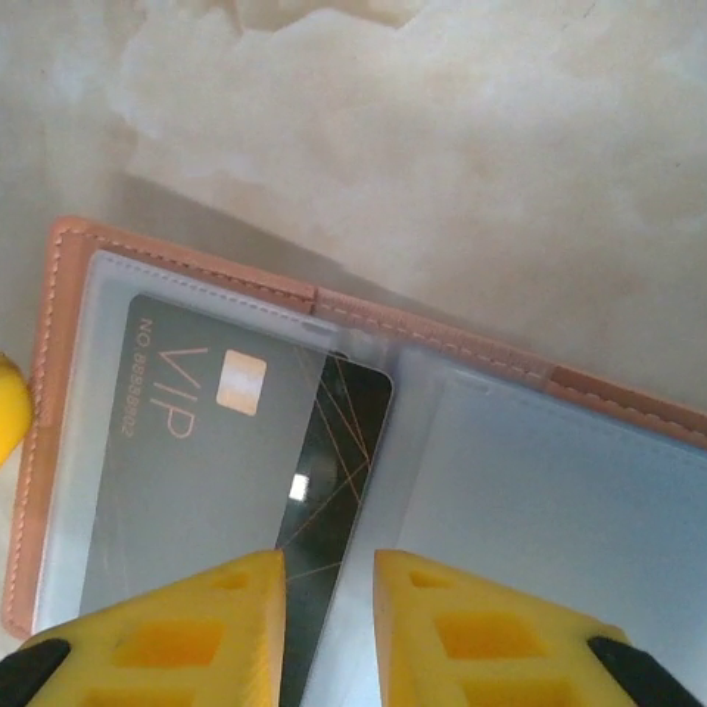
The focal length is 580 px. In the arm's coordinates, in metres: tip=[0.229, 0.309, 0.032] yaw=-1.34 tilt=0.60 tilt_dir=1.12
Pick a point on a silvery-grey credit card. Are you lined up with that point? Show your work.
Silvery-grey credit card: pixel (243, 430)
Where the gripper would land if lowered straight down: (364, 549)
Offset right in the picture ≈ -0.022 m
Offset up in the picture ≈ 0.021 m
Picture right, in the arm's axes = (cos(yaw), sin(yaw)) = (cos(-1.34), sin(-1.34)) = (0.229, -0.973)
Picture up, in the arm's axes = (-sin(yaw), cos(yaw)) = (0.973, 0.229)
Move = offset right × picture right + offset up × picture up = -0.022 × (0.229, -0.973) + 0.021 × (0.973, 0.229) = (0.015, 0.026) m
Goal = tip + move = (0.229, 0.309) + (0.015, 0.026) = (0.244, 0.335) m
Distance to move = √(0.015² + 0.026²) = 0.030 m
Lined up (within 0.02 m)? 0.030 ≥ 0.02, so no
